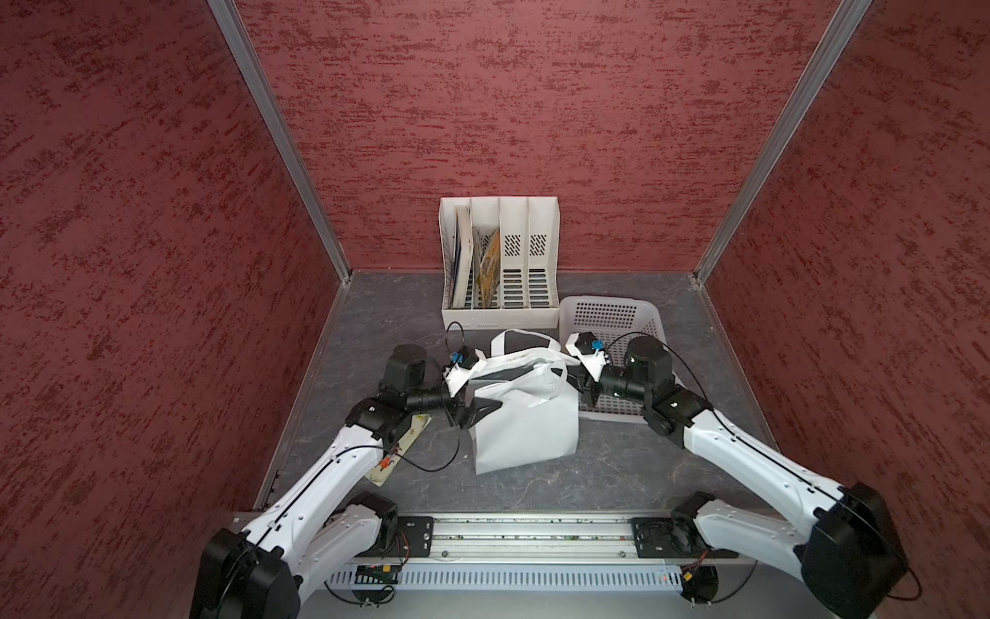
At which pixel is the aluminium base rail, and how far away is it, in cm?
(460, 540), 76.4 cm
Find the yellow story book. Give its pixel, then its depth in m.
(487, 247), 0.969 m
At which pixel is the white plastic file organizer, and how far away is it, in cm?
(499, 255), 104.8 cm
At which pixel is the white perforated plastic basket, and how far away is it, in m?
(614, 321), 1.058 m
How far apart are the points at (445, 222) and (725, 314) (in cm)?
89.7
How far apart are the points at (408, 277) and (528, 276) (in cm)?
39.2
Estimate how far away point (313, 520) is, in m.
0.450
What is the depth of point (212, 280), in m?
0.709
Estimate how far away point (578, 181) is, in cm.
101.1
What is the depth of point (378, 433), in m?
0.550
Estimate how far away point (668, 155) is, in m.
0.952
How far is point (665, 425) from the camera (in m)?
0.585
